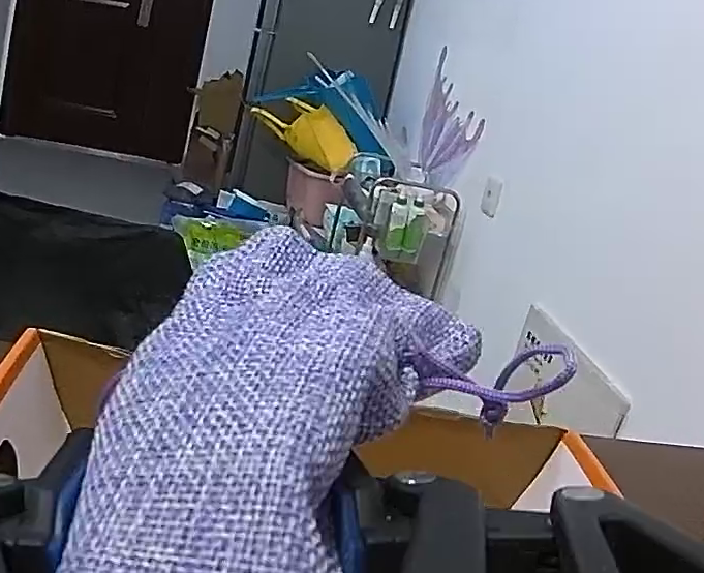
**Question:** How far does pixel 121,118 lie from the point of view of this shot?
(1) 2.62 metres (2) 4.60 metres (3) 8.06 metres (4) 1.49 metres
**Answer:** (2)

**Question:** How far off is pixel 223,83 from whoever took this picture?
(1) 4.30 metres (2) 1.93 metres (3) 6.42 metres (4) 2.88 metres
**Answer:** (1)

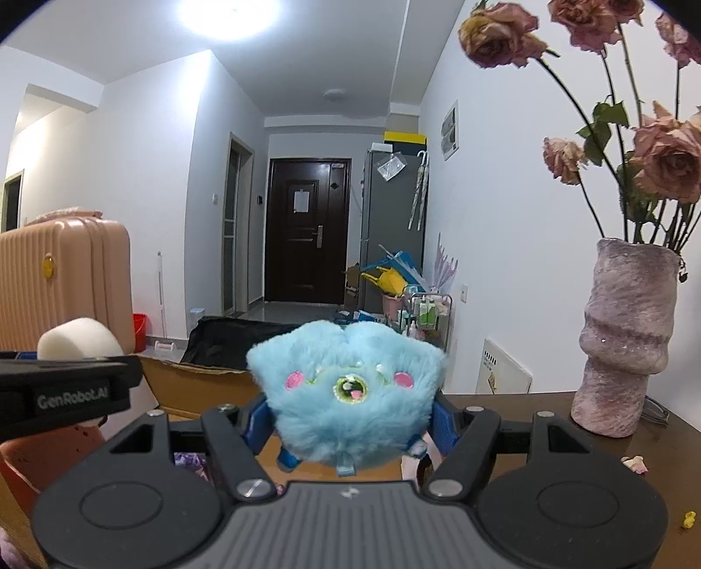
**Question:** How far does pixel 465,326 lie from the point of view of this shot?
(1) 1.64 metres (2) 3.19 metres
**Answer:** (1)

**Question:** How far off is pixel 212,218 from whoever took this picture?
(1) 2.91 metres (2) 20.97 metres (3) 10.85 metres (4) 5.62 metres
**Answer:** (1)

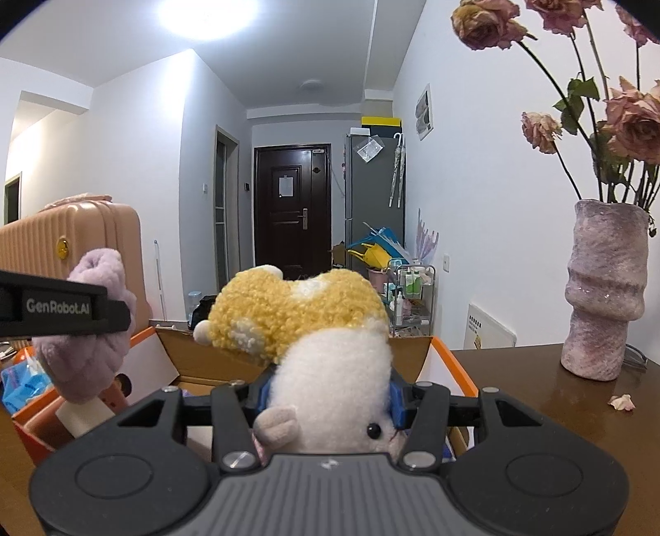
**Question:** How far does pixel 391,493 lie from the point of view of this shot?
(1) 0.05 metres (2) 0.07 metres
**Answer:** (1)

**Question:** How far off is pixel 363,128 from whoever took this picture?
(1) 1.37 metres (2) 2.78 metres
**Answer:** (2)

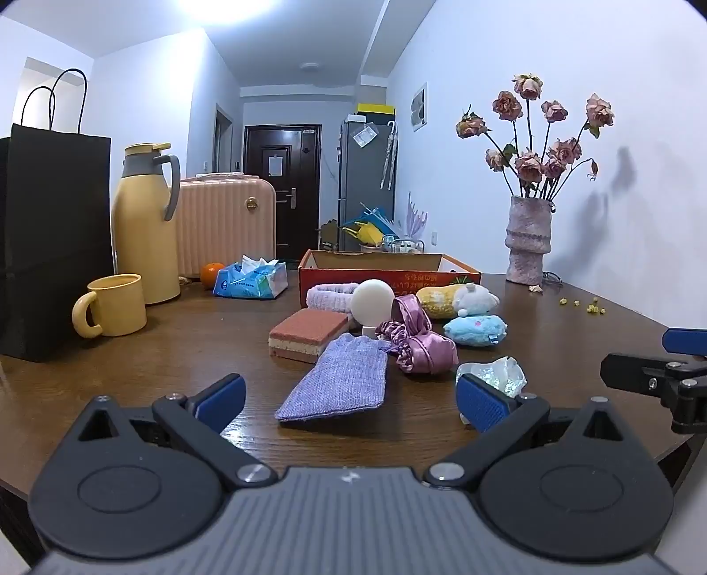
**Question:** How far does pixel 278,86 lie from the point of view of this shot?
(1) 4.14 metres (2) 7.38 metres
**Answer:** (1)

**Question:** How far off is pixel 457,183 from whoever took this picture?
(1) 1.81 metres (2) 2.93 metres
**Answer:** (1)

